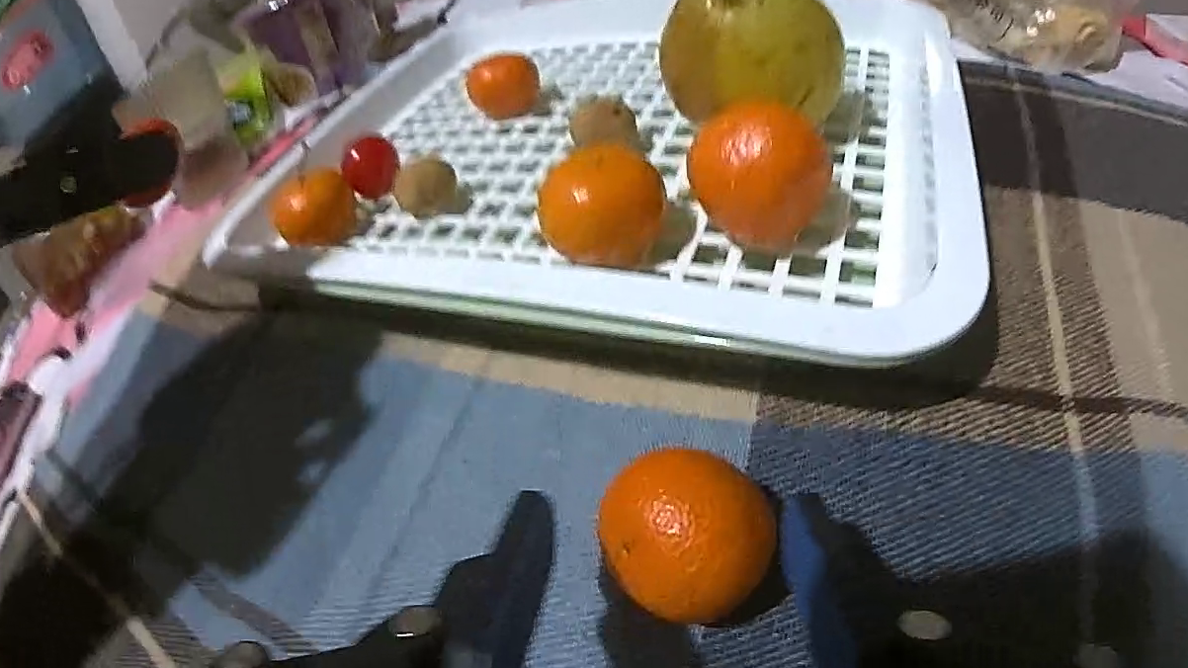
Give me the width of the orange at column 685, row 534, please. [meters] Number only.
0.038
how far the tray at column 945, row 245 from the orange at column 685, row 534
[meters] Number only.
0.100
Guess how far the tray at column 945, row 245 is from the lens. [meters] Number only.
0.147
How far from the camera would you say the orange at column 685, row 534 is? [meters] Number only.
0.114
